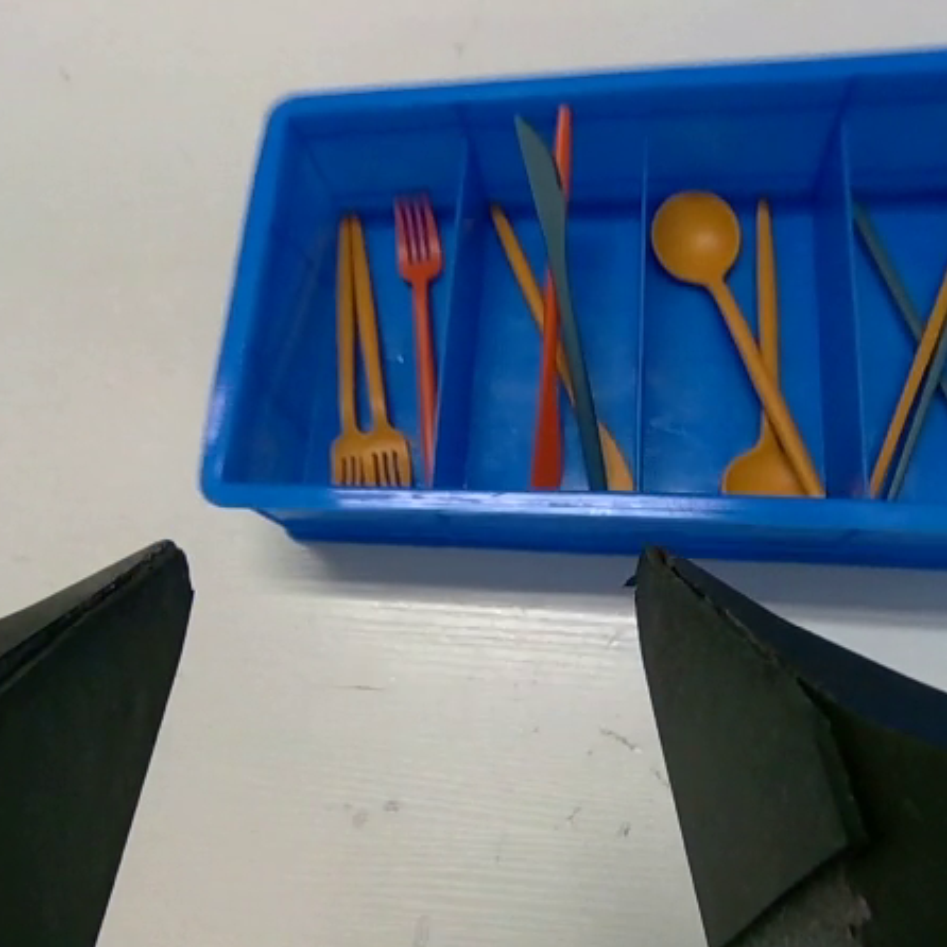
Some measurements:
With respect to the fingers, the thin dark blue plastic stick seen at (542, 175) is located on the right.
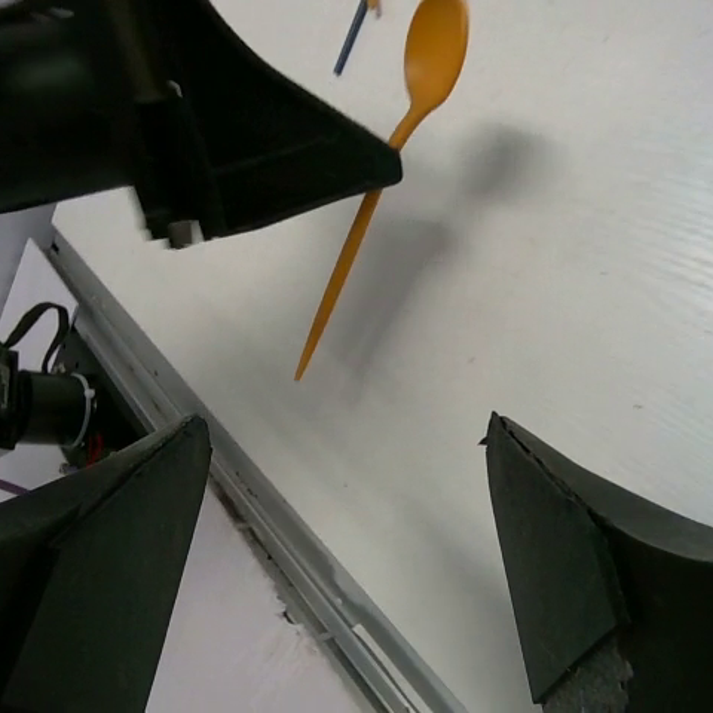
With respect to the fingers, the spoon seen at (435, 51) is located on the right.
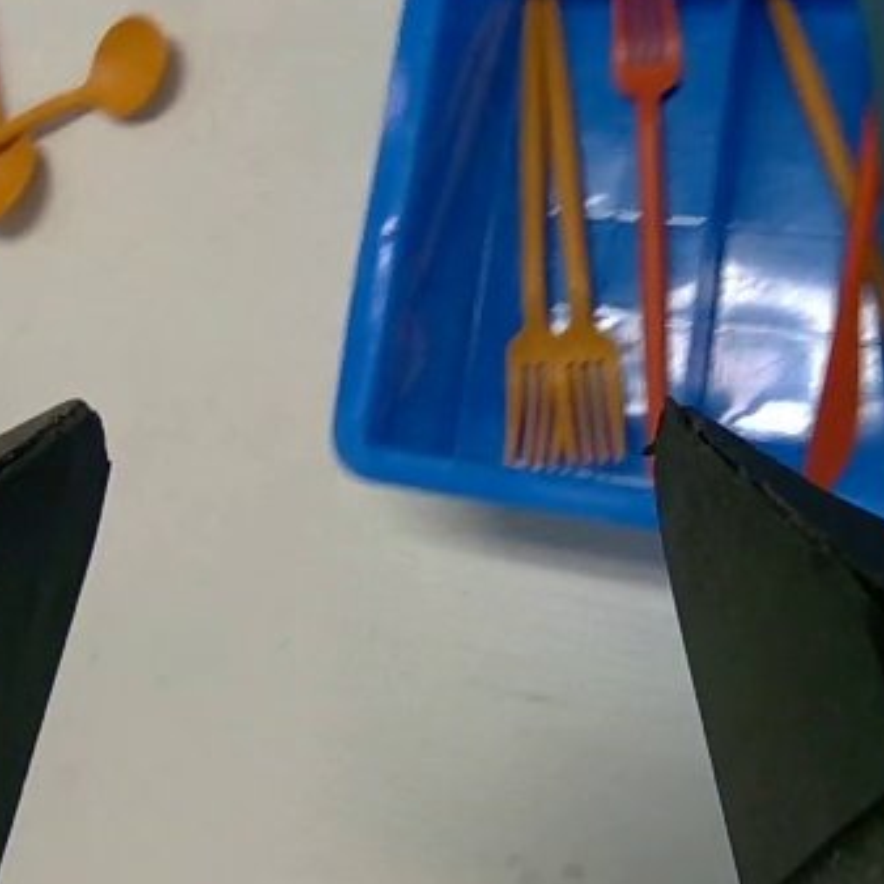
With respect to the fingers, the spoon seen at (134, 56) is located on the left.
